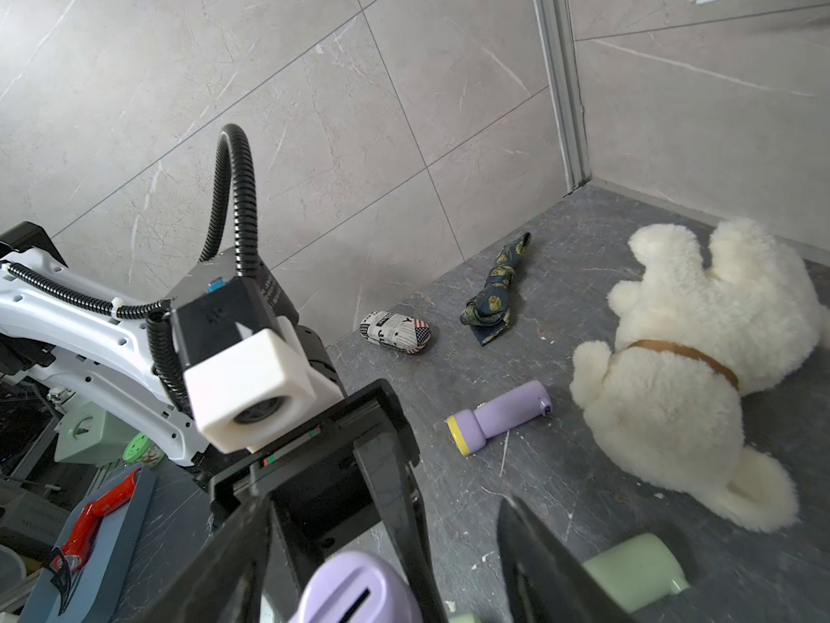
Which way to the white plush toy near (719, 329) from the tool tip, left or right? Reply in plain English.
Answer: The answer is right.
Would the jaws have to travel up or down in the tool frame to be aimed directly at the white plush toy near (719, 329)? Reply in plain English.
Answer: You'd move down.
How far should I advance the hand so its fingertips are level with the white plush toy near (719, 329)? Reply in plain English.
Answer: Estimated 19.8 centimetres.
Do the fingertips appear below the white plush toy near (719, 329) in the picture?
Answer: Yes.
